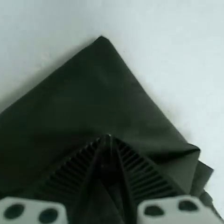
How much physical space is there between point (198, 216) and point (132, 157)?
4.4cm

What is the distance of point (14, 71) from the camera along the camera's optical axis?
0.520ft

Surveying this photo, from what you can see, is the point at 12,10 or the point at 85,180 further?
the point at 12,10

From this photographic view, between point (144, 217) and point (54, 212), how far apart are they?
0.031 m

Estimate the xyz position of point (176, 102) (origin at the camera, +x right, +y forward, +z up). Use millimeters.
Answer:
(52, 168, 7)

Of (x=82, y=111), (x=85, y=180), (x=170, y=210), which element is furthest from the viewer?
(x=82, y=111)

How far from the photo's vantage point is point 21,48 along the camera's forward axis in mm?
158

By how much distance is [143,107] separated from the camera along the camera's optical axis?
0.158m

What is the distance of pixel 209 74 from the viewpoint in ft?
0.553

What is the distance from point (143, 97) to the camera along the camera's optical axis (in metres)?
0.161

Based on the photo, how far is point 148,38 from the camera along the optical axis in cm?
16.4

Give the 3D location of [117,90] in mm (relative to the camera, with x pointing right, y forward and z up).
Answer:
(4, 156, 16)

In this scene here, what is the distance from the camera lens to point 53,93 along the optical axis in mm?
147

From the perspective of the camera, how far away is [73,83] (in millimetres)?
151

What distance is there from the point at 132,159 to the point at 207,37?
123 millimetres
